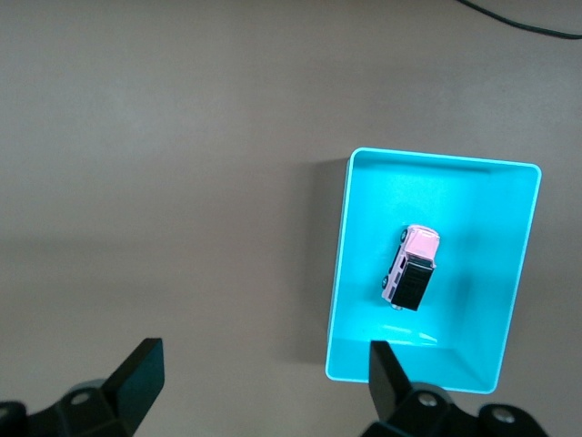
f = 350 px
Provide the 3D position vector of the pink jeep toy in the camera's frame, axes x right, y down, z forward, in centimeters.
(16.4, 9.5, 51.5)
